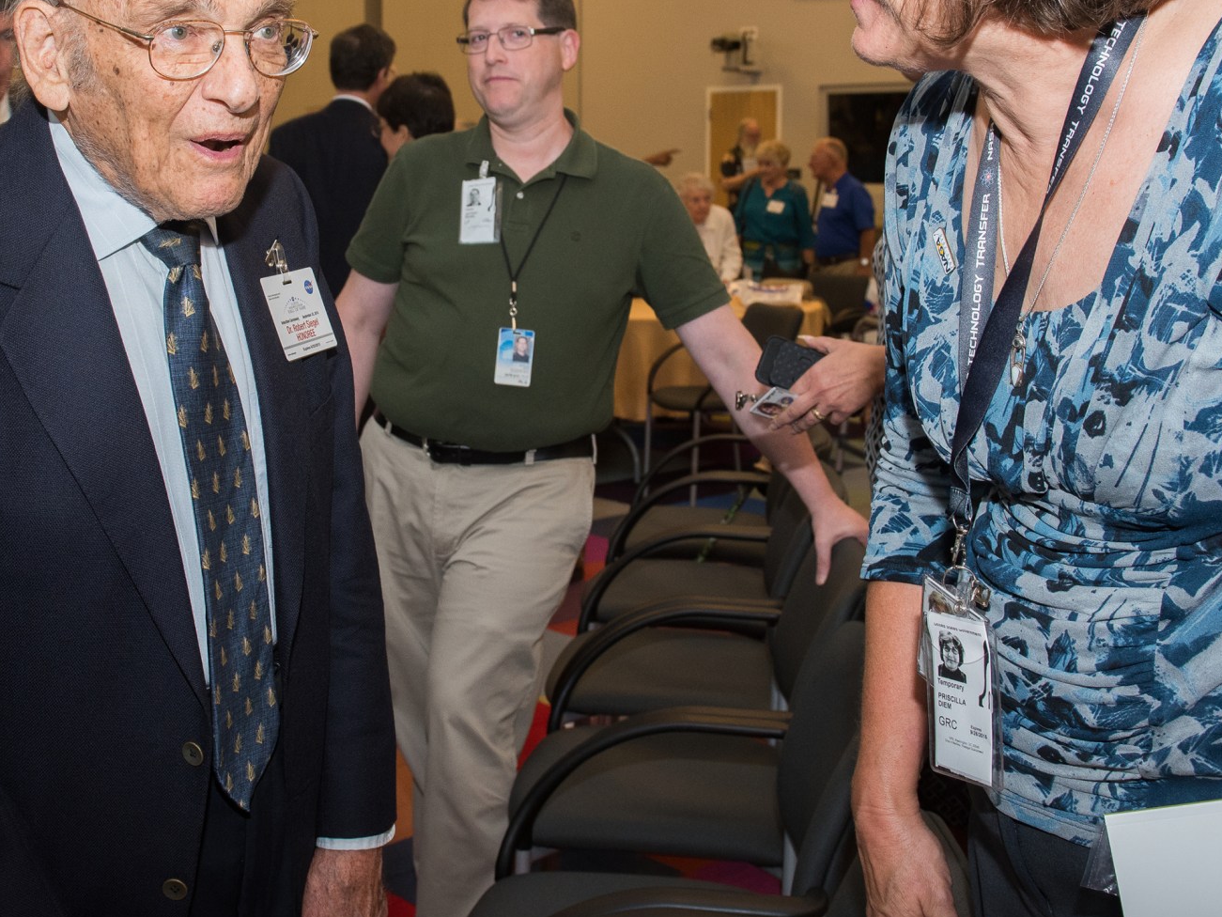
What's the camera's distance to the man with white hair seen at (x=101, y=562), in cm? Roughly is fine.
116
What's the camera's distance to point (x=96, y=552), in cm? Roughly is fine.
116
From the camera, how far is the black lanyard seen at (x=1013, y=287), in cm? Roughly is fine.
110
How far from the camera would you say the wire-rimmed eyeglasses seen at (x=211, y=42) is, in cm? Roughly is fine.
121
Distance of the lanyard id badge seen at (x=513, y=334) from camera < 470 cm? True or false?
True
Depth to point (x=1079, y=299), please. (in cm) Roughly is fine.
104
